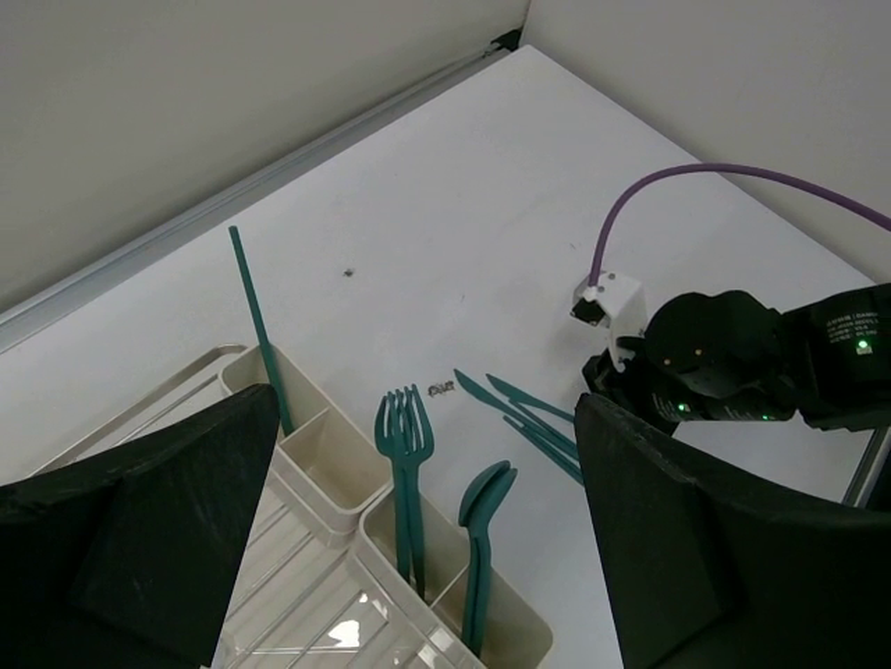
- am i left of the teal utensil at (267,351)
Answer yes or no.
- No.
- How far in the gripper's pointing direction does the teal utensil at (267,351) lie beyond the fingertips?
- About 0.142 m along the axis.
